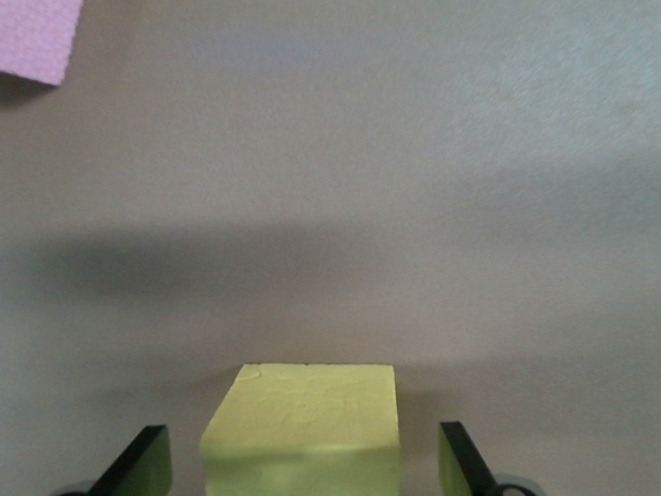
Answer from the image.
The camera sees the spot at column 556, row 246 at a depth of 0.174 m.
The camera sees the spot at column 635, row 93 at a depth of 0.163 m.
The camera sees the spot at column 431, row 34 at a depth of 0.167 m.
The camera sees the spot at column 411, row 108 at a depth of 0.172 m.
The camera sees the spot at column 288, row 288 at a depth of 0.187 m.
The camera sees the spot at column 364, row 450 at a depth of 0.130 m.
